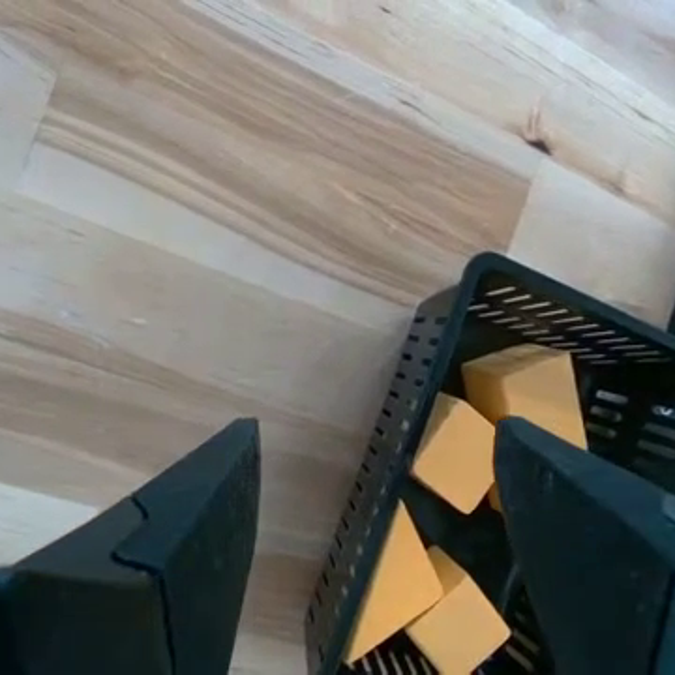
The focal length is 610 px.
Operator check: the black bin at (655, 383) left or right of TCP? Answer in JSON.
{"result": "right"}

What's the forward offset of the orange block at (454, 456) from the fingertips along the tool axis, in centimetres? Answer in JSON.
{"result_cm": 8.3}

How far is the black bin in front of your fingers, counting only the gripper's forward direction, in centimetres? Answer in JSON.
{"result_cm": 11.7}

Left/right offset of the orange block at (454, 456) with respect to the end effector, in centimetres? Answer in JSON. Count left as positive.
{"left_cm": -3.2}

Measure how far the orange block at (454, 456) sits above or below the gripper's centerline in the wrist view. Use centimetres. Answer in JSON. Use signs: + is up.
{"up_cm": -5.4}

